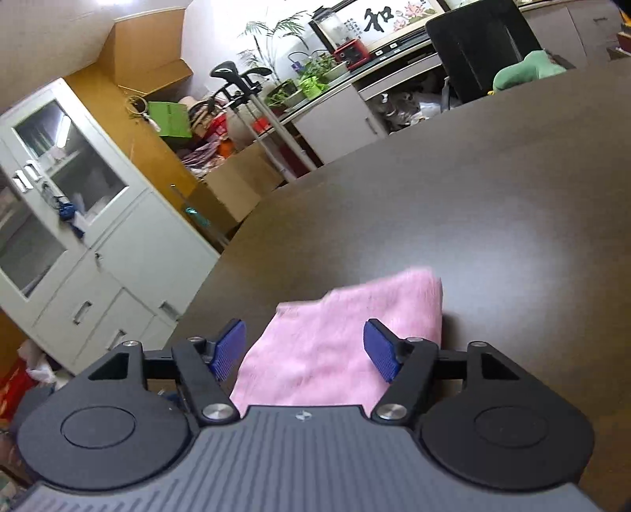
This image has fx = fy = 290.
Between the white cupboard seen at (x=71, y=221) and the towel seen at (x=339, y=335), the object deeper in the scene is the white cupboard.
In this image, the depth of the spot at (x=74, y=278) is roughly 0.84 m.
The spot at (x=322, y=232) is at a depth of 0.39 m.
